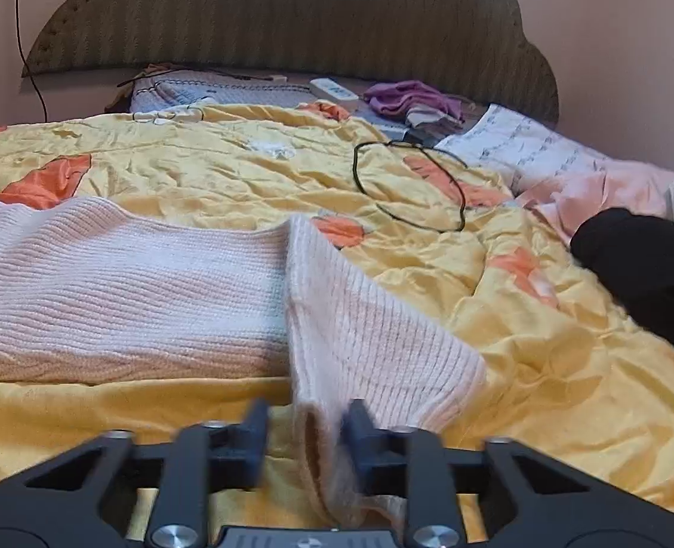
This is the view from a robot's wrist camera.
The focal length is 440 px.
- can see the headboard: YES.
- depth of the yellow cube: Not in view.
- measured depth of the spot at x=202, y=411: 165 millimetres.
